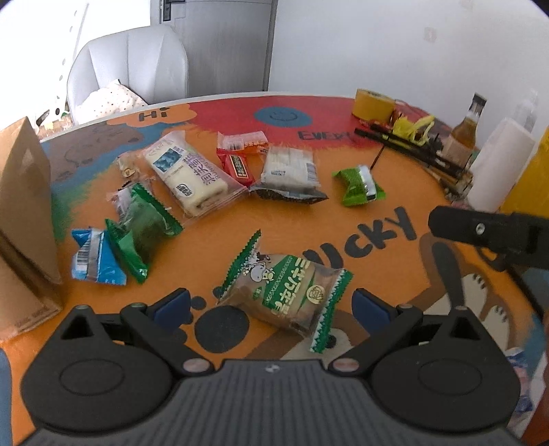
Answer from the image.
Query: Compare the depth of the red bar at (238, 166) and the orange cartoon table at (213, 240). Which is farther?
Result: The red bar is more distant.
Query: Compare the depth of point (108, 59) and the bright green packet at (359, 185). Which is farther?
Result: Point (108, 59) is more distant.
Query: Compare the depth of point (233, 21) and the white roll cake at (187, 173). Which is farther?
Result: Point (233, 21) is more distant.
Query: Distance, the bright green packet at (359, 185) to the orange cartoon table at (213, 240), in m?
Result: Best guess: 0.147 meters.
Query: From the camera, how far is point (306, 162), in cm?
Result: Around 24.2 centimeters.
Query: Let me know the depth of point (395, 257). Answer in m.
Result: It's roughly 0.209 meters from the lens.
